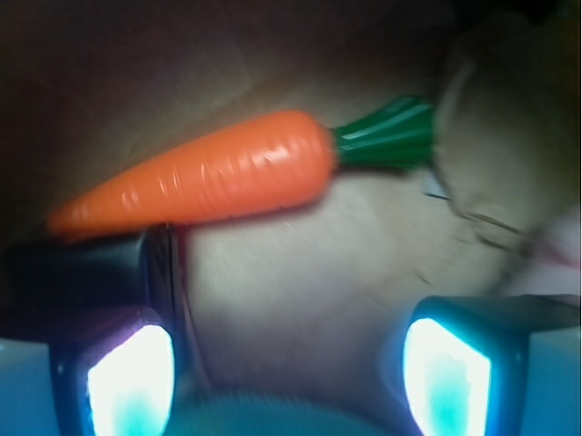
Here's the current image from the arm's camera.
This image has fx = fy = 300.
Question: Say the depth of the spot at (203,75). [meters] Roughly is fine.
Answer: Roughly 0.10 meters.

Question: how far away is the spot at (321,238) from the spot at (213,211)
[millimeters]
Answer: It's about 37 millimeters.

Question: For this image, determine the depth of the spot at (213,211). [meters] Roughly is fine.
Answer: I'd estimate 0.09 meters.

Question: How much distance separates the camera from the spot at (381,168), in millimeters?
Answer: It's 105 millimeters away.

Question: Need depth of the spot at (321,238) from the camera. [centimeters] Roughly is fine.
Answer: The camera is 10 centimeters from the spot at (321,238).

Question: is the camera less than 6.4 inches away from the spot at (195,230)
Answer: Yes.

